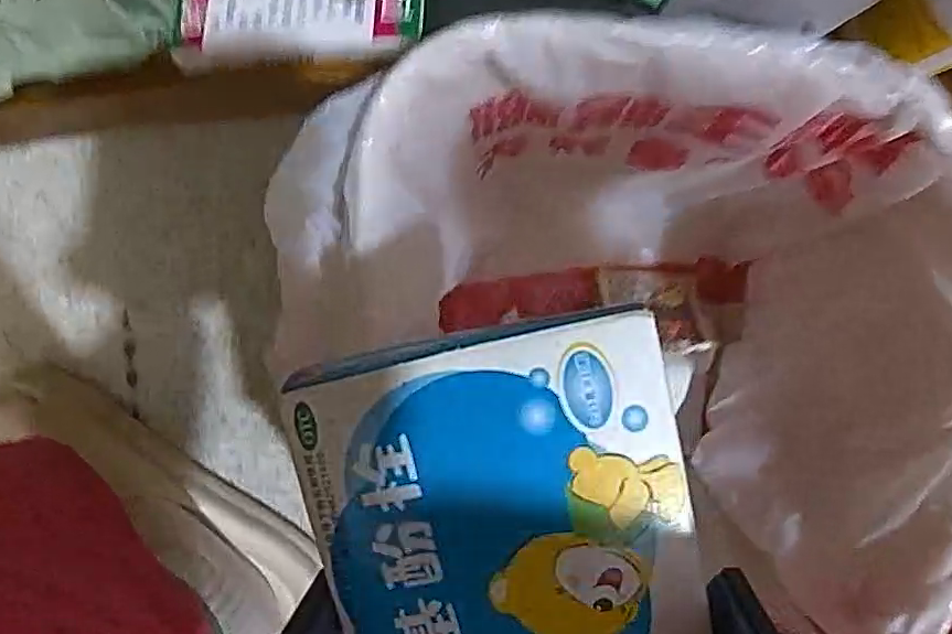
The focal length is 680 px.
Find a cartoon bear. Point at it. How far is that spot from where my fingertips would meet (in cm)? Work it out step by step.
Where the fingertips would meet: pixel (528, 583), depth ≈ 13.1 cm
Cartoon bear: pixel (575, 589), depth ≈ 10.2 cm
Forward = object depth - fingertip depth = 10.2 - 13.1 = -2.9 cm
Right of the fingertips ≈ 0.7 cm
Down from the fingertips ≈ -0.6 cm
Distance = √(forward² + right² + down²) = √((-2.9)² + 0.7² + (-0.6)²) = 3.0 cm
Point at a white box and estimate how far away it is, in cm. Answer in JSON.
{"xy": [494, 490], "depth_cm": 10.1}
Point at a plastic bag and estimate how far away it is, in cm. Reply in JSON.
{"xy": [820, 195], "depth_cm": 26.6}
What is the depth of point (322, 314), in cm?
17.0
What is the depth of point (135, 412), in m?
0.372
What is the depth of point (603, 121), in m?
0.236
